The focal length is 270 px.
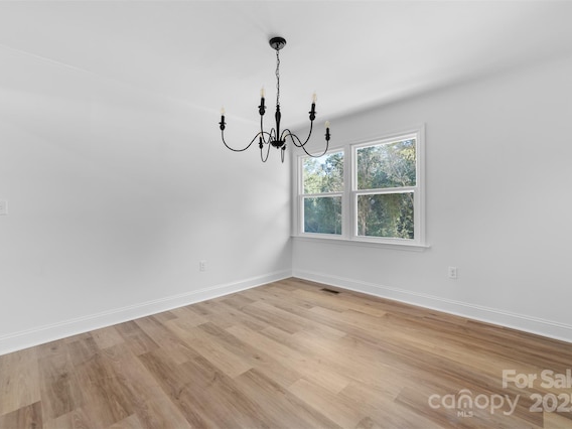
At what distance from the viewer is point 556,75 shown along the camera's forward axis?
2.38 meters

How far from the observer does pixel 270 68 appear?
8.21 feet

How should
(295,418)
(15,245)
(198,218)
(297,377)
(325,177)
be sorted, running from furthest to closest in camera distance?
(325,177)
(198,218)
(15,245)
(297,377)
(295,418)

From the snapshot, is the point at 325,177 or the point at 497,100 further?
the point at 325,177

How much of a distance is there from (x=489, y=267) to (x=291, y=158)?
121 inches

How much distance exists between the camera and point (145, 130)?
2.93 meters

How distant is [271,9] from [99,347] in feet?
9.54

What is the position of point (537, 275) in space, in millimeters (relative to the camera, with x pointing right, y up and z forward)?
(2284, -555, 2480)

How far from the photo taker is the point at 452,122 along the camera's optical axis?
9.60ft

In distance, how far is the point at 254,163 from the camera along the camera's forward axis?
4.01 meters

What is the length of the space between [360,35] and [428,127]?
1533 millimetres

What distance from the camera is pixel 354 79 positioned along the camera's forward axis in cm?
271

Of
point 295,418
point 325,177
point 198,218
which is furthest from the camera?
point 325,177

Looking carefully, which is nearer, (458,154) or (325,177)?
(458,154)

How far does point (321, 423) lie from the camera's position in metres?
1.45

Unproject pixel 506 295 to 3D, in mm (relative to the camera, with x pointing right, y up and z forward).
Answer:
(2127, -786, 2634)

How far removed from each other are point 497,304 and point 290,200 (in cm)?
298

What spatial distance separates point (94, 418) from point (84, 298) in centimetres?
140

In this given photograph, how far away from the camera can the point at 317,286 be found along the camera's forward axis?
13.1 feet

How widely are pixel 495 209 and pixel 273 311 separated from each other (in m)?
2.51

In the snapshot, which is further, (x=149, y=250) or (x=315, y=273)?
(x=315, y=273)

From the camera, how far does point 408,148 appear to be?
3311 mm

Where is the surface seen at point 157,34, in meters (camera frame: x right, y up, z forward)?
(-0.96, 1.35, 2.02)
